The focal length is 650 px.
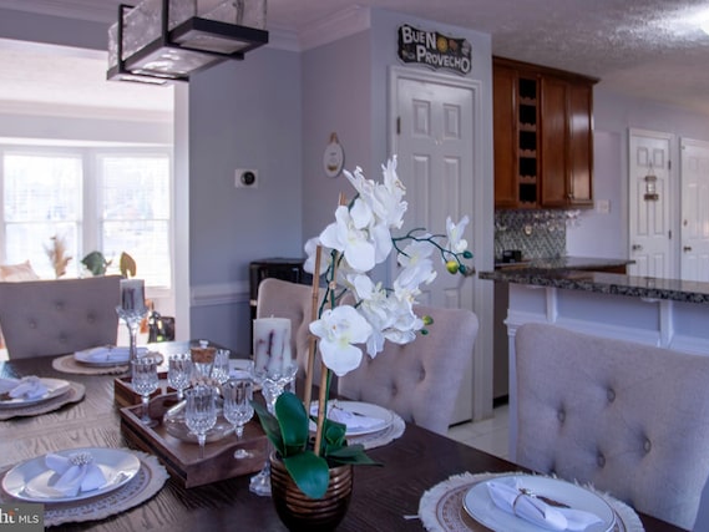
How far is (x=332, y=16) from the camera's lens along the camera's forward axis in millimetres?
3686

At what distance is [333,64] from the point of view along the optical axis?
12.7 ft

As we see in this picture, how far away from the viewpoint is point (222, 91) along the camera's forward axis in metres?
3.86

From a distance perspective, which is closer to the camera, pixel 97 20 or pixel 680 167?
pixel 97 20

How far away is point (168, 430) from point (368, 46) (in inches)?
107

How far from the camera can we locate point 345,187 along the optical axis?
3819 millimetres

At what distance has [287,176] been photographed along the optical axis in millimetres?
4161

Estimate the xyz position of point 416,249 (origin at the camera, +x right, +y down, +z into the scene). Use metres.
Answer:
(0.09, -0.02, 0.94)

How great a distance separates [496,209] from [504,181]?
0.24 m

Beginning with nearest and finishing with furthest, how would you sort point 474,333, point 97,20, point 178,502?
point 178,502
point 474,333
point 97,20

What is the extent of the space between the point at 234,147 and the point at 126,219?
4682 mm

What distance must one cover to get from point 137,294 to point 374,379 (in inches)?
32.0

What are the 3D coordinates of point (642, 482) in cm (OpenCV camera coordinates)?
(54, 41, 122)

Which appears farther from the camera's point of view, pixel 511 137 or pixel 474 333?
pixel 511 137

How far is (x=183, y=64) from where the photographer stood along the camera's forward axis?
183cm

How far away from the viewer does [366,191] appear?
859mm

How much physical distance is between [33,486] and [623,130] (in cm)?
600

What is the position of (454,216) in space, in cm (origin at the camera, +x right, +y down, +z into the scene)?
(61, -30, 400)

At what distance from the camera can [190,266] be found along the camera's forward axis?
3804 mm

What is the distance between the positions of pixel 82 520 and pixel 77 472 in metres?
0.12

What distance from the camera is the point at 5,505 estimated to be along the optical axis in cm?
110

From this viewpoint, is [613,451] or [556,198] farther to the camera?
[556,198]

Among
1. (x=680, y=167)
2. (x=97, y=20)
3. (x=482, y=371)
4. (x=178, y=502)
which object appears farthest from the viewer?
(x=680, y=167)
